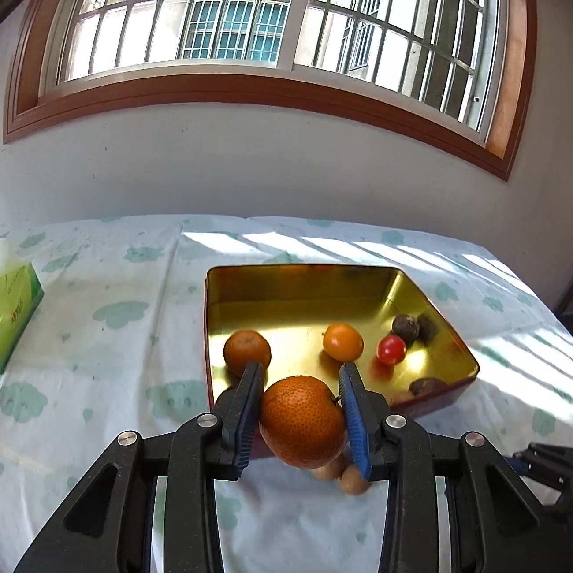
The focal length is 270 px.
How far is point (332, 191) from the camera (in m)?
0.619
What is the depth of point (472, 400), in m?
0.236
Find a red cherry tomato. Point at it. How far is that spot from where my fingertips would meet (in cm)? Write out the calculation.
Where the fingertips would meet: pixel (299, 368), depth ~ 13.1 cm
Red cherry tomato: pixel (390, 349), depth ~ 25.0 cm
Ahead = object depth - fingertip depth = 25.0 - 13.1 = 11.9 cm
Right of the fingertips ~ 8.9 cm
Down from the fingertips ~ 1.5 cm
Straight-line distance = sqrt(ahead**2 + right**2 + down**2) = sqrt(11.9**2 + 8.9**2 + 1.5**2) = 14.9 cm
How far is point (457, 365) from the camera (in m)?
0.238
